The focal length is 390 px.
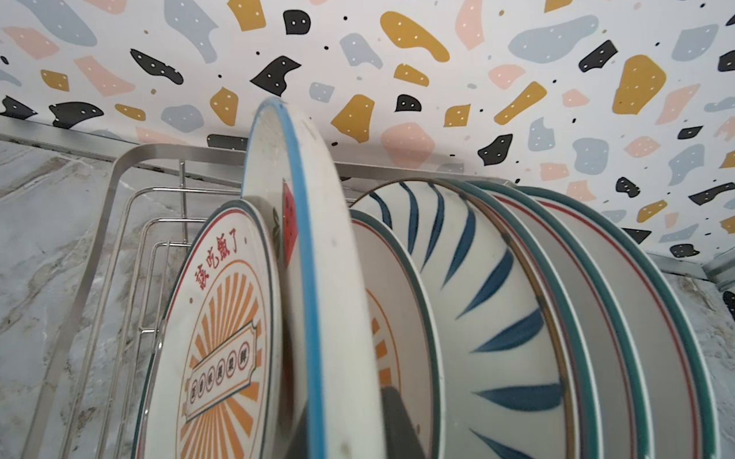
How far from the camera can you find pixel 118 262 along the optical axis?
305mm

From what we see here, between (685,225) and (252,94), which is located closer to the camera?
(252,94)

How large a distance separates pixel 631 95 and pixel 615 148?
6.5 cm

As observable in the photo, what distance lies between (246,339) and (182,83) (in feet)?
0.865

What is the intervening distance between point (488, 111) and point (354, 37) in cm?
14.6

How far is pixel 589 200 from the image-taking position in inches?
18.45

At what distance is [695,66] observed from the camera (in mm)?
326

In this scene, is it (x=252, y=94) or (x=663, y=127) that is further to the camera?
(x=663, y=127)

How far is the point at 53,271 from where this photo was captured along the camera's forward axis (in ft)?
0.937

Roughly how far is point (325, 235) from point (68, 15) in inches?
13.26

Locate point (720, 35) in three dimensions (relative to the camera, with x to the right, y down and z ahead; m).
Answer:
(0.282, -0.146, 0.304)

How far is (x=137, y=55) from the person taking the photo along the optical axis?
0.306 metres

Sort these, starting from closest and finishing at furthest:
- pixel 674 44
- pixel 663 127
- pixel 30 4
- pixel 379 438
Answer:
pixel 379 438
pixel 30 4
pixel 674 44
pixel 663 127

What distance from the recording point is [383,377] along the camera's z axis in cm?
13.5

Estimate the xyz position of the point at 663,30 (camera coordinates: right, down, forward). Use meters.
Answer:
(0.235, -0.149, 0.300)

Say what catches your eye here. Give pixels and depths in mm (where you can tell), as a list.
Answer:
- orange sunburst plate (217, 353): 186 mm
- blue-rimmed watermelon plate (324, 264): 76 mm
- blue-striped plate (486, 323)

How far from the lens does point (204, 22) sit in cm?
28.6

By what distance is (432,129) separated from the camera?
0.378m
